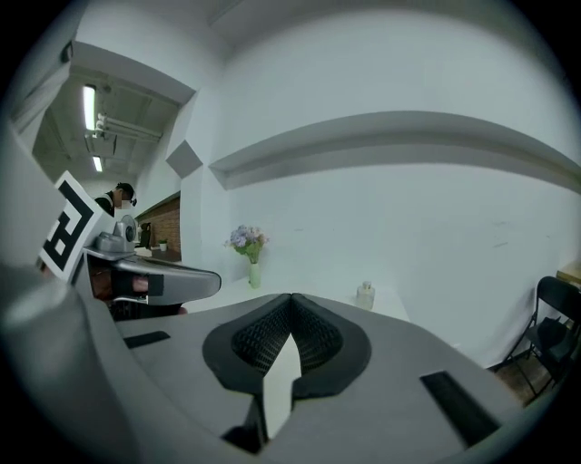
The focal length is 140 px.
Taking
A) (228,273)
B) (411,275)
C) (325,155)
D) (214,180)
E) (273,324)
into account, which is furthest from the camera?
(228,273)

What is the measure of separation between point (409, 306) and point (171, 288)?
80.5cm

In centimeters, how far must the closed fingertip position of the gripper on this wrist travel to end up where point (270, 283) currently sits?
65.8

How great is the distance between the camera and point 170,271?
88mm

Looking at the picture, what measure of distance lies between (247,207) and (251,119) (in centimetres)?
53.4

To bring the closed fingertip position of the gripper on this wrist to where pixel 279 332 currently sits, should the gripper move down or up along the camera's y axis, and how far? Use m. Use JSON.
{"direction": "down", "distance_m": 0.022}

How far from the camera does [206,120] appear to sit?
740 mm

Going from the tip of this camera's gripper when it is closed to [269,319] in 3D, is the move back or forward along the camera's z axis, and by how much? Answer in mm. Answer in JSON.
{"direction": "back", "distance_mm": 30}

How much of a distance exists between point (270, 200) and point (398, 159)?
689 millimetres

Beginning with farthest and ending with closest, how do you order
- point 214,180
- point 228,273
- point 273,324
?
point 228,273 > point 214,180 > point 273,324

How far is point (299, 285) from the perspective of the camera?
0.683m

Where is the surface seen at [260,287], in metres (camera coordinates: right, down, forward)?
(-0.157, 0.296, 0.657)

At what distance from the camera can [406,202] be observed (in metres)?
0.481

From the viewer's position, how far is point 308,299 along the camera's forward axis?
96 mm

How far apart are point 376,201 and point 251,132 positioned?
0.707m

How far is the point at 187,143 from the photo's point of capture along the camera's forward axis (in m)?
0.672

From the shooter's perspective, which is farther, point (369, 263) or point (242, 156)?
point (242, 156)

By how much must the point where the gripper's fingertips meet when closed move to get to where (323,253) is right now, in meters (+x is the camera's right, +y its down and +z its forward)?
(0.161, 0.062, 0.543)

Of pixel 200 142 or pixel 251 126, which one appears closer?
pixel 251 126

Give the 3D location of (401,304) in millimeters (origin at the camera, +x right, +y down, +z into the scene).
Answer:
(425, 293, 407)

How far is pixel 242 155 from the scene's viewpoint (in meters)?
0.731

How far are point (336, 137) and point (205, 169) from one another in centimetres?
83.8

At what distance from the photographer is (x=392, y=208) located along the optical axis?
508 mm

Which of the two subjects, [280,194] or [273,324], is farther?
[280,194]

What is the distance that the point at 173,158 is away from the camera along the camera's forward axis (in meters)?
0.795

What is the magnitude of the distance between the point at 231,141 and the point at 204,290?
872mm

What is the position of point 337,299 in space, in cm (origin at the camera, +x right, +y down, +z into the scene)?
(19.1, 29.6, 52.6)
